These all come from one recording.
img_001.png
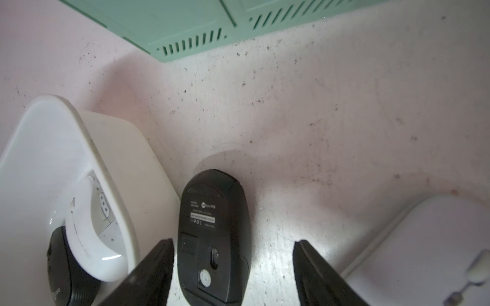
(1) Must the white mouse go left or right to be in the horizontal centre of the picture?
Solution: right
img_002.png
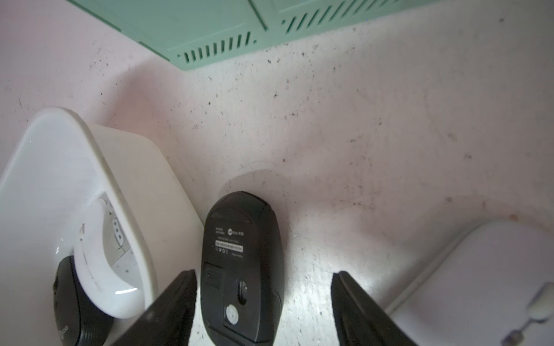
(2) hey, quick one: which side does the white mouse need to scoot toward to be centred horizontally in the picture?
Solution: right
